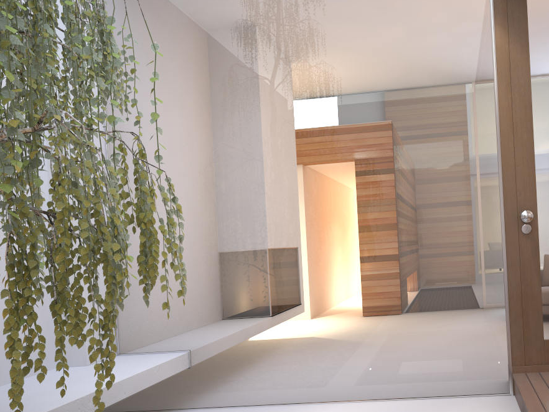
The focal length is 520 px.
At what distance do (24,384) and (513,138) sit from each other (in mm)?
3071

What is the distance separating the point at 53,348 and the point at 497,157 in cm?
294

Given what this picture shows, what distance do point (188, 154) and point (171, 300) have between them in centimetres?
97

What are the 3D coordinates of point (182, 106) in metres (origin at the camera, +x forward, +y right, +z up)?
(3.78, -0.59, 0.64)

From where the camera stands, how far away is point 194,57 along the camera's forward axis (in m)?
3.77

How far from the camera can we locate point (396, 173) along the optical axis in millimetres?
3270

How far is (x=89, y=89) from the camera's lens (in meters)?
1.99

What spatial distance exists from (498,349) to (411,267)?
0.76 m

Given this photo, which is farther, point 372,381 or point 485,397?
point 372,381

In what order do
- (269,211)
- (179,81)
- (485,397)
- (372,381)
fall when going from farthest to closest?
(179,81) > (269,211) > (372,381) > (485,397)

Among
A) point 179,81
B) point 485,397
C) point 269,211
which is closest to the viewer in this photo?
point 485,397

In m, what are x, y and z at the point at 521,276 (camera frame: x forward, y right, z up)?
(2.96, 1.50, -0.42)

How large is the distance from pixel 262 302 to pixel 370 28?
188 centimetres

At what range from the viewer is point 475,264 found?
3.06m

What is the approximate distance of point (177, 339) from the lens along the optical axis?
3683 mm

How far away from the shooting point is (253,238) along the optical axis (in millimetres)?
3553

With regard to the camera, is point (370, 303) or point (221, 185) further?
point (221, 185)

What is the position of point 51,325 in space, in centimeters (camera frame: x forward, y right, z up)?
(358, -130, -74)

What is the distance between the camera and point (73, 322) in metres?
1.50

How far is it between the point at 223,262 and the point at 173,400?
97 cm

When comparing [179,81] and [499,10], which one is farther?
[179,81]

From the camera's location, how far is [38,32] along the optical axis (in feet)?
5.82

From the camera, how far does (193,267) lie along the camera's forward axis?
12.1 ft
